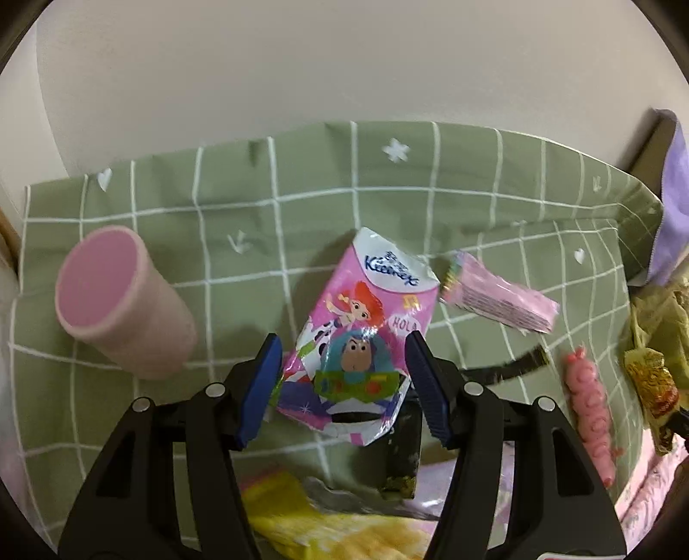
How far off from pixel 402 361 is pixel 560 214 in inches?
7.66

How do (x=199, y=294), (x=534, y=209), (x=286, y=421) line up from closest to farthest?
(x=286, y=421) < (x=199, y=294) < (x=534, y=209)

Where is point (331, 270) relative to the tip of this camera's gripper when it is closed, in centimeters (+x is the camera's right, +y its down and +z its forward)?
(-0.5, -3.8, 1.6)

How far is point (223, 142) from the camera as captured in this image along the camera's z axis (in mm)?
123

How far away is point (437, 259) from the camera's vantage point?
168 mm

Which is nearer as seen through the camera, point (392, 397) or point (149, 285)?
point (149, 285)

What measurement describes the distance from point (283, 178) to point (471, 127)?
12.0 centimetres

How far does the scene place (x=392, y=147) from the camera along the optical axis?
0.456 feet

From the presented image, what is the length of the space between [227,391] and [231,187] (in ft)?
0.351

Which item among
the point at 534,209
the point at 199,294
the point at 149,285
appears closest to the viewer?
the point at 149,285

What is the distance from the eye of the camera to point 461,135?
5.31 inches

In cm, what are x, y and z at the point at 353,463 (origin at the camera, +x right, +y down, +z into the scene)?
(0.6, 8.2, 9.5)

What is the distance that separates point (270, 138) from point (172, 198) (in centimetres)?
6.6

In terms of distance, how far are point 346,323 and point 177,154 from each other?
130 mm

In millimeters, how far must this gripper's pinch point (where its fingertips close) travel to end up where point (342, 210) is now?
78

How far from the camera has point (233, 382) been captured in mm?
78

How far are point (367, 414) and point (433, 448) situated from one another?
0.142ft

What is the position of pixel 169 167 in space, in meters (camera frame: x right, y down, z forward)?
(-0.097, -0.061, 0.117)

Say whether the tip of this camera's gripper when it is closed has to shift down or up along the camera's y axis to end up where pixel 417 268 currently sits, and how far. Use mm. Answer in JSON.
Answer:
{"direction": "up", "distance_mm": 39}

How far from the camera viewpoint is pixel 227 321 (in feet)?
0.390

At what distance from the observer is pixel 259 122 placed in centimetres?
12.2

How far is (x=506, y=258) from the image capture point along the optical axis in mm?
175

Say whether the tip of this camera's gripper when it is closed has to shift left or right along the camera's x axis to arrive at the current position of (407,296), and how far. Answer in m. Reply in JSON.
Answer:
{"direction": "right", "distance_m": 0.033}

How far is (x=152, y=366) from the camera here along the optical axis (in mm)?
94

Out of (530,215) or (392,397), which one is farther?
(530,215)

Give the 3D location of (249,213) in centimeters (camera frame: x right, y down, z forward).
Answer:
(-5.2, -3.6, 14.2)

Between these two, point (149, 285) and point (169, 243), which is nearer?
point (149, 285)
